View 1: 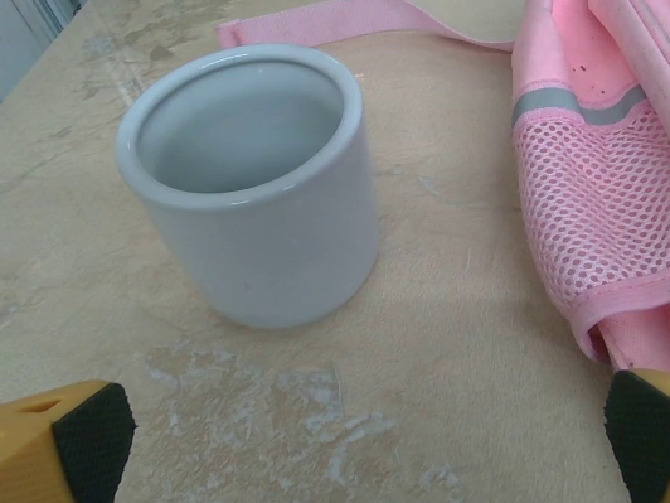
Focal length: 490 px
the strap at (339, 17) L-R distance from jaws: Left by 0.6 inches
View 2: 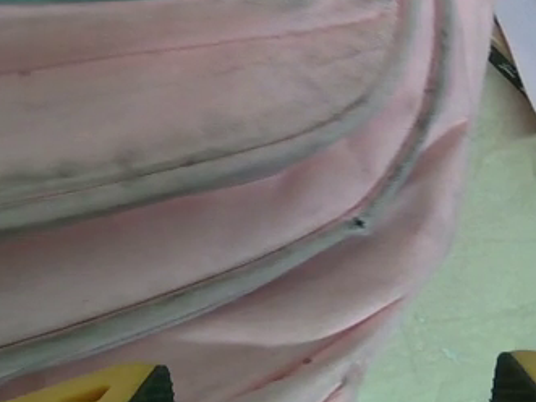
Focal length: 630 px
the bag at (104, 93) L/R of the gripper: Left
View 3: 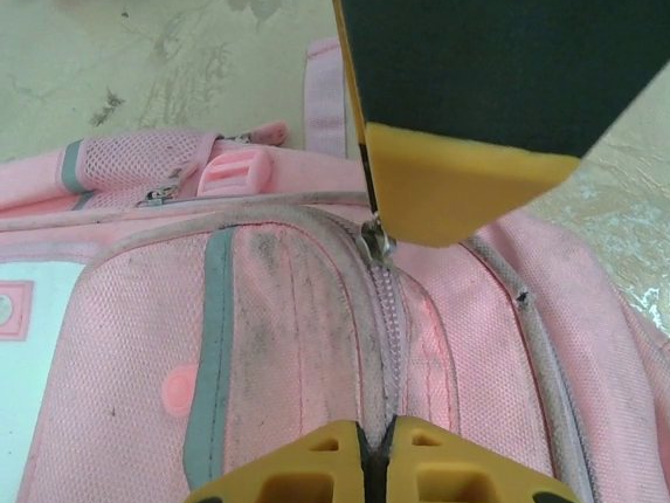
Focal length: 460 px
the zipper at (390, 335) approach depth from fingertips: 0.6 inches
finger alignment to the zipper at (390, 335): Right by 0.1 inches, up by 0.6 inches
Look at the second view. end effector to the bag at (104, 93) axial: 1.8 inches
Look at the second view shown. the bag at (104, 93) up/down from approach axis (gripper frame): Up by 1.1 inches
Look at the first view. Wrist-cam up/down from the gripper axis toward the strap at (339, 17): Up
